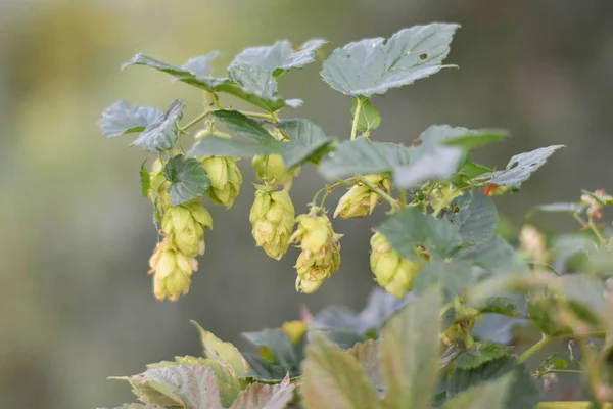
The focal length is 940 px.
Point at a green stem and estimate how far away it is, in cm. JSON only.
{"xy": [356, 119], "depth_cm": 45.1}
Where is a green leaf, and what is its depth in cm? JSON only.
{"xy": [388, 60], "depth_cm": 46.8}
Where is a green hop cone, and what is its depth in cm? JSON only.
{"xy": [316, 252], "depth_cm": 43.5}
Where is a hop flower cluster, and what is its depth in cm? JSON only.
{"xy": [179, 250], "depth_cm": 48.3}
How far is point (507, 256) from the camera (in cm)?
38.9
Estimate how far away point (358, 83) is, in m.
0.461
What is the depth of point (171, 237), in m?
0.478
